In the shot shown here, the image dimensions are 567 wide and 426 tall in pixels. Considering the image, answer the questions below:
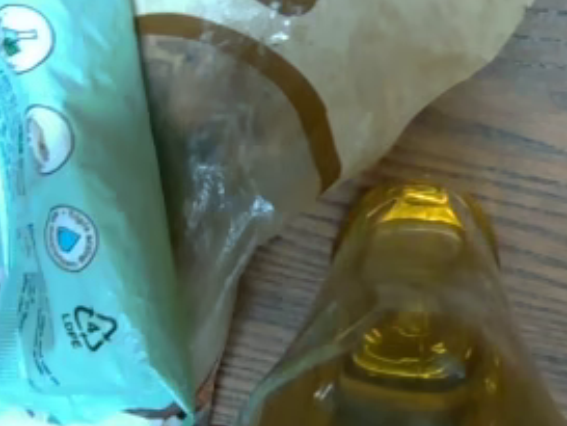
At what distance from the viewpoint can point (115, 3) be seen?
0.475 feet

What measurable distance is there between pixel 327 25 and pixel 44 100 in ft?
0.19

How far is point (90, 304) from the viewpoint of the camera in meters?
0.14

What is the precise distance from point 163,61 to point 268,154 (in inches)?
1.15

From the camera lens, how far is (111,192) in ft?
0.45

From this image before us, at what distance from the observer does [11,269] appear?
0.529ft

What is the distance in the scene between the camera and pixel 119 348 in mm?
136

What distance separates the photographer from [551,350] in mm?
184

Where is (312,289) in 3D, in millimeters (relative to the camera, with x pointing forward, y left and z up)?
(197, -9, -22)

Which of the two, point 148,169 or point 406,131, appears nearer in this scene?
point 148,169

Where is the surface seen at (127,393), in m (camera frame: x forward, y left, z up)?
(0.142, 0.030, -0.036)

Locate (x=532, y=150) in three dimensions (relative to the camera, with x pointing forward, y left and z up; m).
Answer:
(0.175, -0.068, 0.017)

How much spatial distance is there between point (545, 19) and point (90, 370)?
0.14 m

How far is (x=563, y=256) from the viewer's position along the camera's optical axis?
17.9 centimetres

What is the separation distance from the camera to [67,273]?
139 mm

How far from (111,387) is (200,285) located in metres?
0.03

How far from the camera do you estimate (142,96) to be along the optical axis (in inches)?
5.84

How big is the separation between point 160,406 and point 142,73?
0.07 metres

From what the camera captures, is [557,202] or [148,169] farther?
[557,202]

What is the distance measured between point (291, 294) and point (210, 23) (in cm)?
8.4

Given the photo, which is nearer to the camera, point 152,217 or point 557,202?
point 152,217
